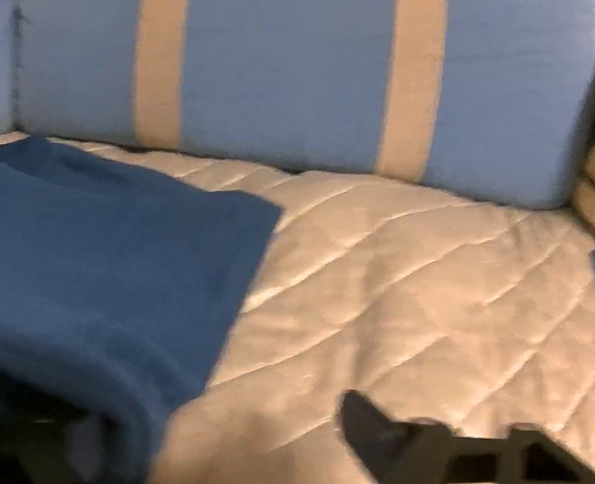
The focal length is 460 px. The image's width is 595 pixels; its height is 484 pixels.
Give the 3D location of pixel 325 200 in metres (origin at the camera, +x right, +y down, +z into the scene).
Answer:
(0.021, -0.030, 0.347)

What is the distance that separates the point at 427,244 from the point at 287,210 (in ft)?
0.335

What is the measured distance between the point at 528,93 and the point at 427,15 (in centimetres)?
11.1

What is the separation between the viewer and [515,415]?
21.6cm

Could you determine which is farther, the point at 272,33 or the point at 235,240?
the point at 272,33

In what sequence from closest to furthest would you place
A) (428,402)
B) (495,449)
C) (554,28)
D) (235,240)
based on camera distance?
(495,449), (428,402), (235,240), (554,28)

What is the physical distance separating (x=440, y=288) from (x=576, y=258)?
168 mm

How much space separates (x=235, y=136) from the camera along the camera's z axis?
0.405 meters

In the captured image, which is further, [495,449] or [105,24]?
[105,24]

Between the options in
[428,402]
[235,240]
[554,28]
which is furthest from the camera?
[554,28]

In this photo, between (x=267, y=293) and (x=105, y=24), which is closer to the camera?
(x=267, y=293)

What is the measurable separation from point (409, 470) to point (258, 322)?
18.4cm

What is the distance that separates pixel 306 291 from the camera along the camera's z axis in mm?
280

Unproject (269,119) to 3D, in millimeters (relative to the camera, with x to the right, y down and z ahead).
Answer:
(-23, -106, 395)

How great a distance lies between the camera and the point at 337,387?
0.221 metres

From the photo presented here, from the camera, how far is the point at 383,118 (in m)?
0.387

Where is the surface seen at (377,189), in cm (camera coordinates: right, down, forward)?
(6.5, -4.3, 37.2)

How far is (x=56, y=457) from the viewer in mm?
68

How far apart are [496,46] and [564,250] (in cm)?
18.2

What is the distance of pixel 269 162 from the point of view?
0.414 meters

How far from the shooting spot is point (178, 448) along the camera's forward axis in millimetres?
179

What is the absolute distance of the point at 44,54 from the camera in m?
0.391

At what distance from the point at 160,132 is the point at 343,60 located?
17.8 cm
